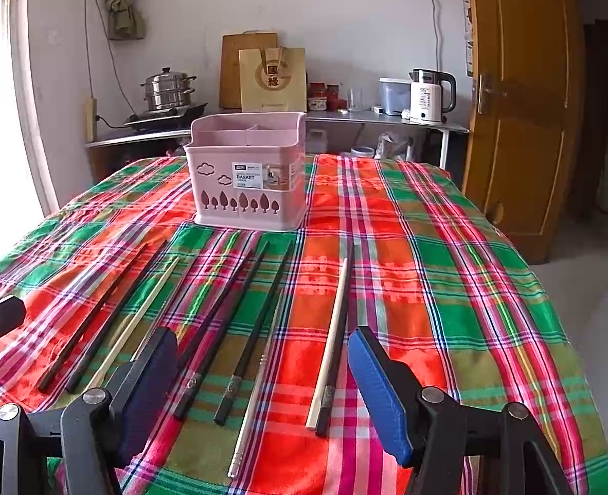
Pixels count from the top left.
Does the spot at <422, 100> sit beyond the 90 centimeters mark from the camera? Reply YES or NO. Answer: YES.
Does the spot at <289, 154> sit beyond the 17 centimeters mark from the camera? Reply YES or NO. Answer: YES.
Does the spot at <100, 294> sit beyond the 60 centimeters mark from the camera? Reply YES or NO. Answer: NO.
Does the spot at <447, 203> sit beyond the 40 centimeters mark from the camera? Reply YES or NO. Answer: YES.
